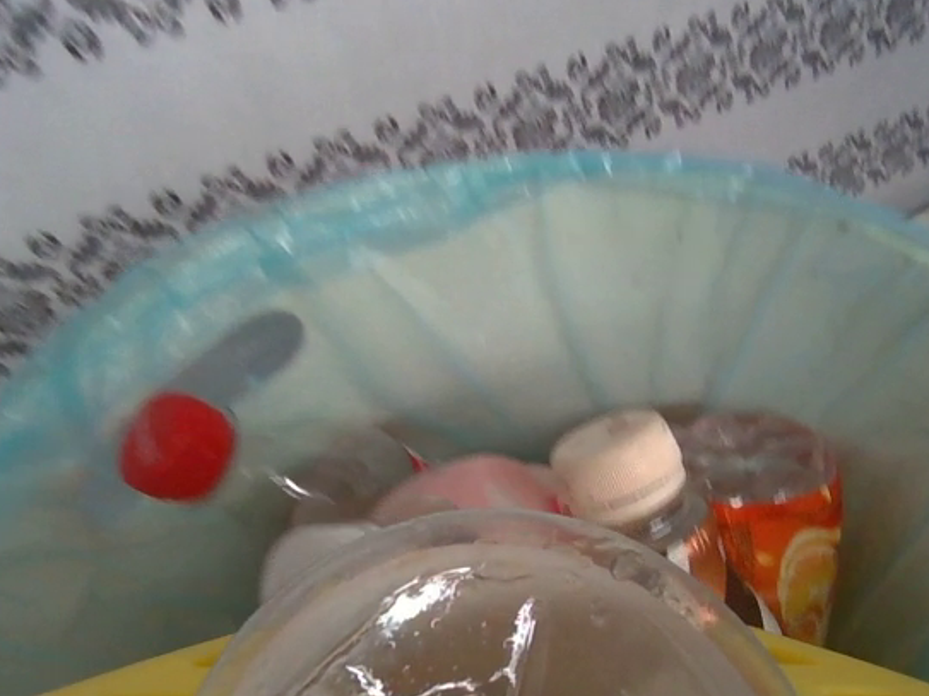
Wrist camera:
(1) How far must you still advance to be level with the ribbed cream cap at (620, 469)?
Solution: 73 mm
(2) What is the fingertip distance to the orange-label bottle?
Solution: 136 mm
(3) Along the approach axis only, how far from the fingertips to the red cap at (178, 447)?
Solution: 91 mm
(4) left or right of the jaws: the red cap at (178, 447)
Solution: left
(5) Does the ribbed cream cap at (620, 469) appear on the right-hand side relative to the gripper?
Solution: yep
